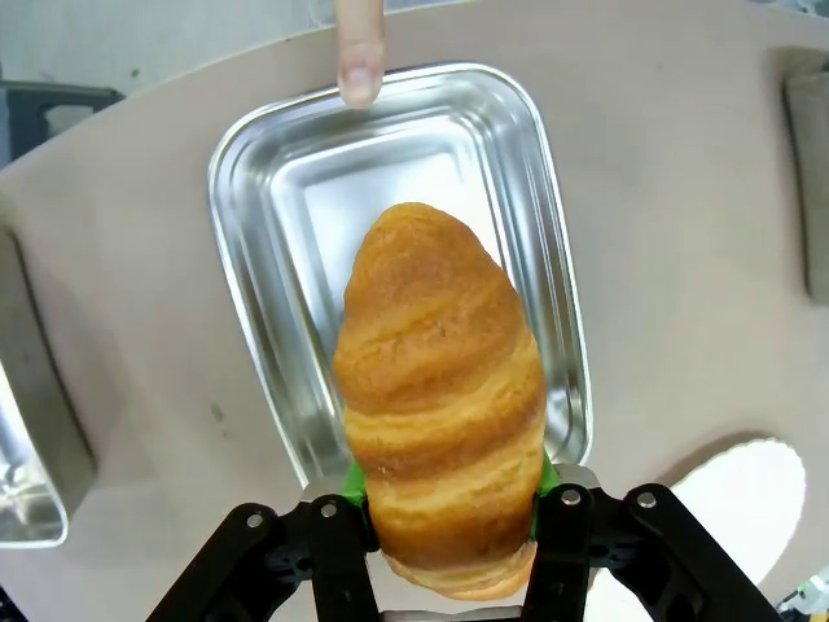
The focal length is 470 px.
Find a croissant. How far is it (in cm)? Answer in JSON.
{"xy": [438, 369], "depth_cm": 9.9}
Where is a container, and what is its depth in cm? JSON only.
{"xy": [306, 171], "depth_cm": 20.6}
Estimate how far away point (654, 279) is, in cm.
24.0
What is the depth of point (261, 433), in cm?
23.8
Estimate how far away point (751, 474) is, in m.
0.27
